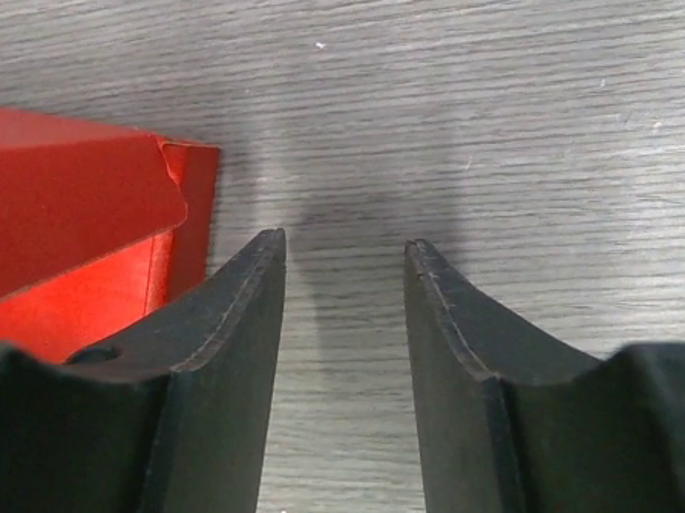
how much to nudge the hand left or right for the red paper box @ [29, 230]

left by 0.044 m

